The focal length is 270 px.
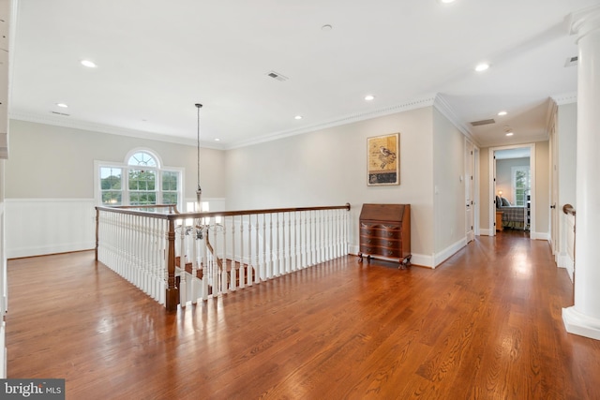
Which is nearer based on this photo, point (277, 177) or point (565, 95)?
point (565, 95)

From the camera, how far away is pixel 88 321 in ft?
7.74

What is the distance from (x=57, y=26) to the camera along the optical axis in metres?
2.38

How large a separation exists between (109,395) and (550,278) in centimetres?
470

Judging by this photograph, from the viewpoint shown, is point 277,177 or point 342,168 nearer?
point 342,168

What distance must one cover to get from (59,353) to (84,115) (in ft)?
15.5

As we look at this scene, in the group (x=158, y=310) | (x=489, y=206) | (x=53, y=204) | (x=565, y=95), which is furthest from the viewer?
(x=489, y=206)

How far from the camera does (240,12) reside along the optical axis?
7.22 ft

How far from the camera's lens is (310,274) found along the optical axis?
3760 mm

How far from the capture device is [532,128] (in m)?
5.96

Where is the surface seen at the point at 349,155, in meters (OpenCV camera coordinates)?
(0.91, -0.82, 5.03)

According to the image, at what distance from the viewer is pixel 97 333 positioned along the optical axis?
2160 mm

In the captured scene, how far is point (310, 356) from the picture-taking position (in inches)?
72.2

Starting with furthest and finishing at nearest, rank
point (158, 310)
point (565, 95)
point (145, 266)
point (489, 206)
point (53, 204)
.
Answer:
point (489, 206) > point (53, 204) > point (565, 95) > point (145, 266) > point (158, 310)

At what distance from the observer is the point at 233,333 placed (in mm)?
2127

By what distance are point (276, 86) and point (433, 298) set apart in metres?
3.22

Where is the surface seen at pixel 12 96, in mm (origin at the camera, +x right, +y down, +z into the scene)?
(-4254, -1541, 4008)

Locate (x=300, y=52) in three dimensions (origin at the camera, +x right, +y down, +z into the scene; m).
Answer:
(0.00, -1.53, 2.81)

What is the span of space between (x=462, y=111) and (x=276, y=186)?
3997 millimetres

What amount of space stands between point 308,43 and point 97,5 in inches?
69.0

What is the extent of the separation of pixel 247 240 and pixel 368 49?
199 inches

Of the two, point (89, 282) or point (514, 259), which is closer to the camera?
point (89, 282)

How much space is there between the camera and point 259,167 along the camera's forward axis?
681 cm
